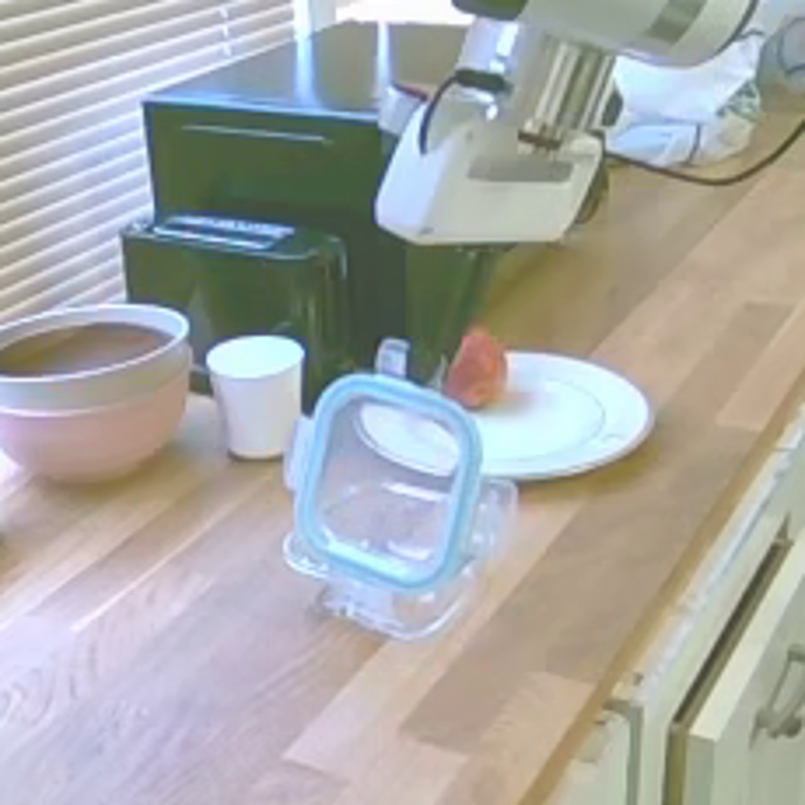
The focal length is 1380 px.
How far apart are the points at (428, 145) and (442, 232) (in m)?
0.051
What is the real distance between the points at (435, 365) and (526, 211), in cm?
11.0
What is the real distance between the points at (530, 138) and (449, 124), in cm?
7.5
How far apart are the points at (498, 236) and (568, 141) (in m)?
0.073
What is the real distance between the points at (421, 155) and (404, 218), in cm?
3.5
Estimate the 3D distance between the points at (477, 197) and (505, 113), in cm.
4.9
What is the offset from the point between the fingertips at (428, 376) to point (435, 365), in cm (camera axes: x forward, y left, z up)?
-1.5, -0.3, 0.6
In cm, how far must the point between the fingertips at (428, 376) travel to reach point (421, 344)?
2.4
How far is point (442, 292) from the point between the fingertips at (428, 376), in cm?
6.1
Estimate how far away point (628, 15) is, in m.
0.675
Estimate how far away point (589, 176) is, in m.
0.890
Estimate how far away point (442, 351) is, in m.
0.861
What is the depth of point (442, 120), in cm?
74.7
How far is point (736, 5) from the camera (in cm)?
68.3
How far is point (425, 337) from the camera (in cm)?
86.6
